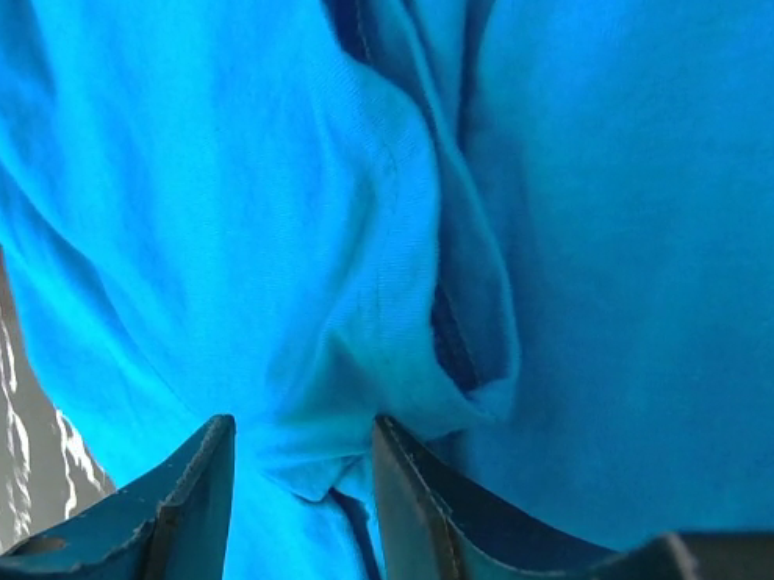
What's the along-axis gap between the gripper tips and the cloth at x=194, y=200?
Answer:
about 56 mm
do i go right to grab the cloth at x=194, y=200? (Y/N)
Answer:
N
